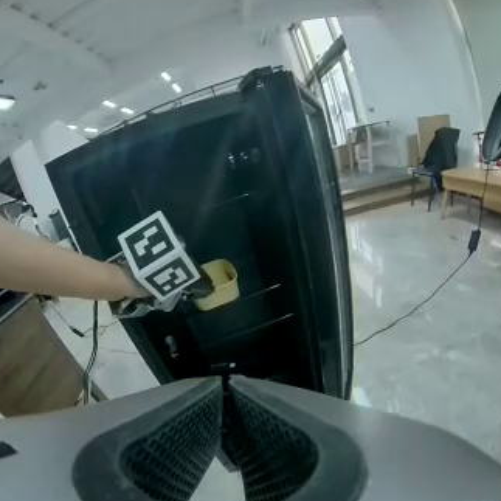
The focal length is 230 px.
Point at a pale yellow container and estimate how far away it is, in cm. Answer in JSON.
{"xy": [221, 270], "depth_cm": 51.5}
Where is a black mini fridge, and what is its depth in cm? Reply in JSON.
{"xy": [239, 168], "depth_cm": 41.9}
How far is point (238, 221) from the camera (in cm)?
48.8
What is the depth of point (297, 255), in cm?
41.3
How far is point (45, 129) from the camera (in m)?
3.020
